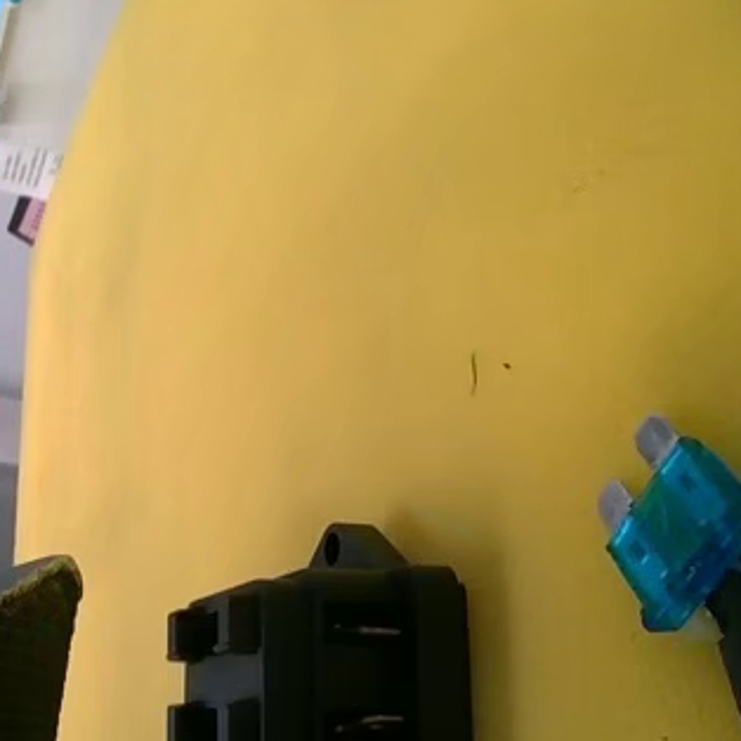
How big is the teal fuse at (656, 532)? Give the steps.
Physical span ≈ 1.6 cm
Opposite edges: (622, 574), (719, 458)
Span in pixels = sqrt((719 - 622)^2 + (574 - 458)^2) = 151 px
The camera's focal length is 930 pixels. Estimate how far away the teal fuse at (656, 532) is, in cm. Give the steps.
Depth = focal length * physical span / span in pixels = 930 * 1.6 / 151 = 9.9 cm
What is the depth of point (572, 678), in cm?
12.0
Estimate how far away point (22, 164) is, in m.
0.526
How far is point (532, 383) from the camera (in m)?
0.133
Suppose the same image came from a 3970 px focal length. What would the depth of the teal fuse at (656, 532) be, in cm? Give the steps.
Depth = focal length * physical span / span in pixels = 3970 * 1.6 / 151 = 42.1 cm
